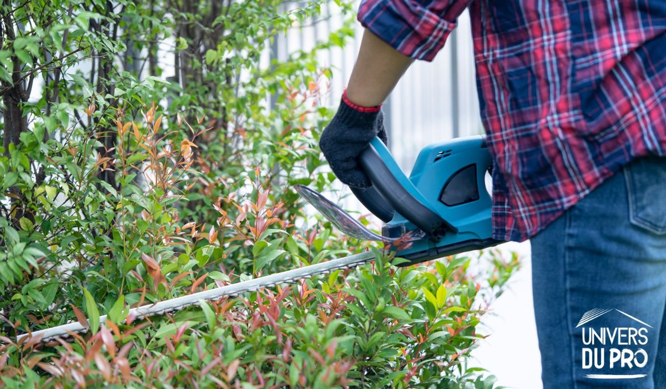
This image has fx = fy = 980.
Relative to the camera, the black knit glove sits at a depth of 1.42 metres.
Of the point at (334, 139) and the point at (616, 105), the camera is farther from the point at (334, 139).
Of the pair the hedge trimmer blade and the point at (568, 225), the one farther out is the hedge trimmer blade.
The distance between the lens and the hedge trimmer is 1.46 metres.
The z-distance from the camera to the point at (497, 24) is 1.28 metres.
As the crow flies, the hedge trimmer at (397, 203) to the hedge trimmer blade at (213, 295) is 0.31 metres.
